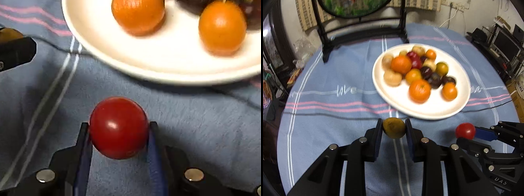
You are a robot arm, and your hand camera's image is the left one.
In reality, the red fruit located at (118, 132) is 1.1in wide.
The distance from the camera to the red fruit located at (118, 132) is 4.2in.
